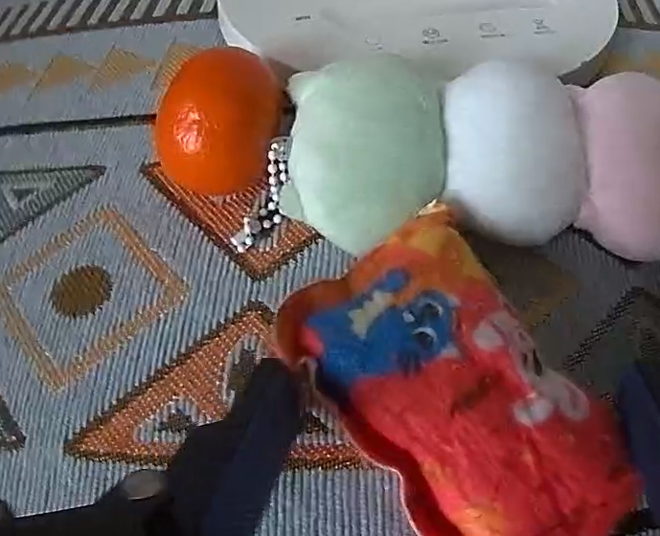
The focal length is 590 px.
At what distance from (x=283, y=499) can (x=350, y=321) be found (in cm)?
4.0

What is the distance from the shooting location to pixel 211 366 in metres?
0.134

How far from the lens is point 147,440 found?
12.4 cm

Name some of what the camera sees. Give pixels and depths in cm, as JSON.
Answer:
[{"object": "three-ball plush", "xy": [500, 162], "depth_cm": 13.2}, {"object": "red plush toy", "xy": [471, 420], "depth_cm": 10.1}]

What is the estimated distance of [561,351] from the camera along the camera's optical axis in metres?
0.130

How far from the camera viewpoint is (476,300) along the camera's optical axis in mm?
112

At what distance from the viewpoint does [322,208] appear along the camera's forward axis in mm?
140

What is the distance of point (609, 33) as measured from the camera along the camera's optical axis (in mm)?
174

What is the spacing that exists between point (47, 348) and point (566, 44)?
179mm

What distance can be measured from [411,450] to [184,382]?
0.184 feet

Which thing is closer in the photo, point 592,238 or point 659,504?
point 659,504

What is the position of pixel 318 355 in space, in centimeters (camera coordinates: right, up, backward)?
(-0.3, -1.8, -11.8)

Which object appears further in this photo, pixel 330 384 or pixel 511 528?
pixel 330 384

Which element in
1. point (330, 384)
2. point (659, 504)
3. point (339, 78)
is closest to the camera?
point (659, 504)

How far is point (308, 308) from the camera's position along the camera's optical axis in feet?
0.408

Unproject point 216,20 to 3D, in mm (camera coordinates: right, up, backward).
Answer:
(-47, 92, -209)

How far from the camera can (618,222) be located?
0.132m

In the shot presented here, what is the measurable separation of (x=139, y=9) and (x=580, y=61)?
0.174 m
